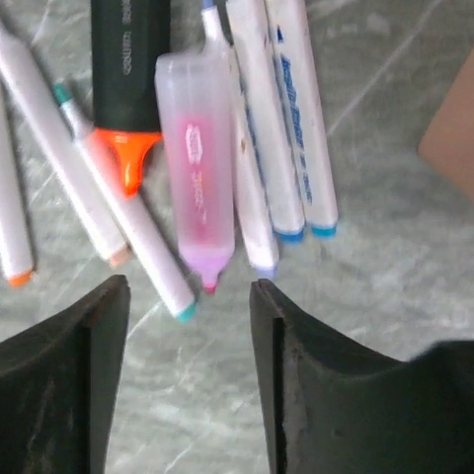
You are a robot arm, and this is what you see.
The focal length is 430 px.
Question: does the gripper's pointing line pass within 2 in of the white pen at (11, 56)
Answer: No.

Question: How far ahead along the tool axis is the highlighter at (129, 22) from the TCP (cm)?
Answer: 5.7 cm.

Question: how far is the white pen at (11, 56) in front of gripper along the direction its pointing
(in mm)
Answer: 67 mm.

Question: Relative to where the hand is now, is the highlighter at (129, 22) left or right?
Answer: Left.

